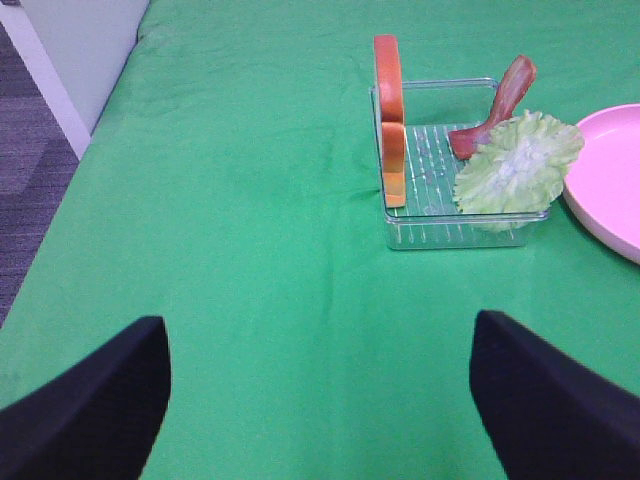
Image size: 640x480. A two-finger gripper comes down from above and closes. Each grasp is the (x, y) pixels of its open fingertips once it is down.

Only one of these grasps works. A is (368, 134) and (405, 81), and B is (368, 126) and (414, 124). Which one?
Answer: B

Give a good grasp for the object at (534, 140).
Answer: [[353, 126], [429, 115]]

